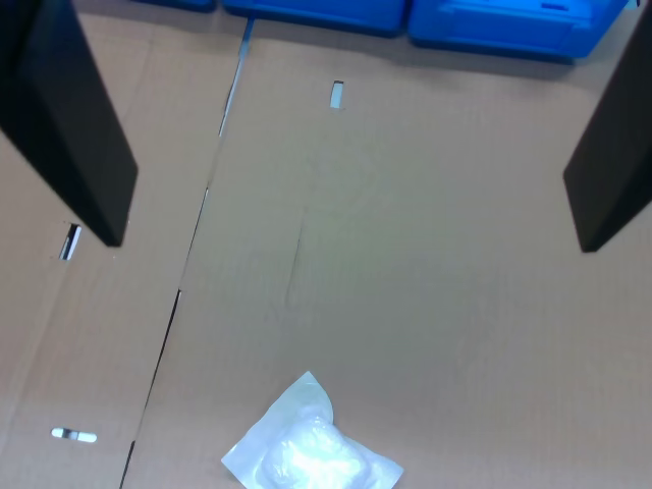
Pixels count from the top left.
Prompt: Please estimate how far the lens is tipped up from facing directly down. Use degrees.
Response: 27

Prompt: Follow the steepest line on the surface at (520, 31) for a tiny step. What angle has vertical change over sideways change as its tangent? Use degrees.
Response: 82

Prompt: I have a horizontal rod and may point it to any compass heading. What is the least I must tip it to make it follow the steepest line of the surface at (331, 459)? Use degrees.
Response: 5

